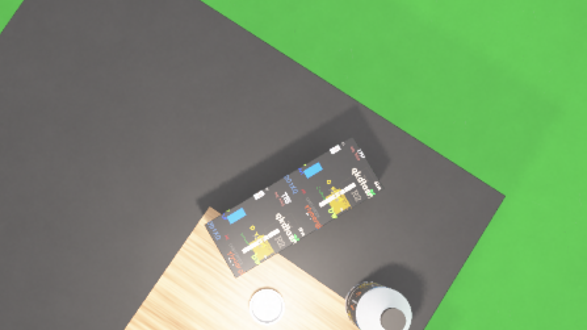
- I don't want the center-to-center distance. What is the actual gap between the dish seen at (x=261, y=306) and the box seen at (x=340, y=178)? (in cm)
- 4 cm
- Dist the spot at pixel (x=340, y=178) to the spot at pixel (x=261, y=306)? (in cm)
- 24 cm
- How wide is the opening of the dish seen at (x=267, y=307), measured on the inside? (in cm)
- 5 cm
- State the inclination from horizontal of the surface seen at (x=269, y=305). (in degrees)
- 0 degrees
